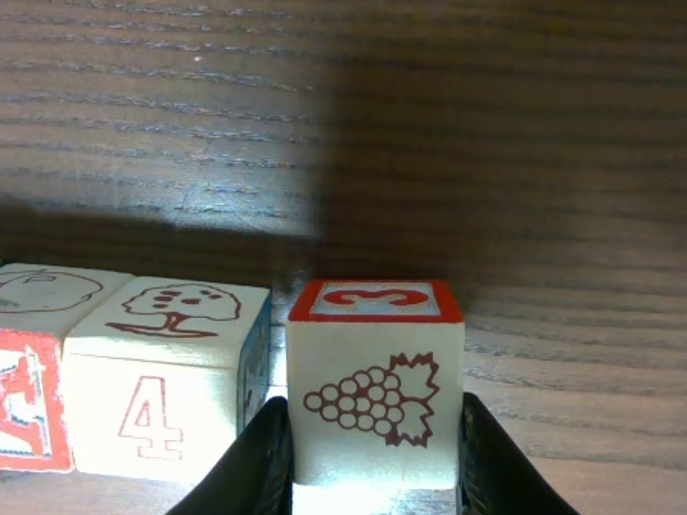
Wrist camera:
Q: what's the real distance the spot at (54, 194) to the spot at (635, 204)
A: 125 mm
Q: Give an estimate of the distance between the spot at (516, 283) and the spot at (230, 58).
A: 77 mm
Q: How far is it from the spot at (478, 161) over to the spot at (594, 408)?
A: 69 mm
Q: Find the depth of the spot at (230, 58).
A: 99 mm
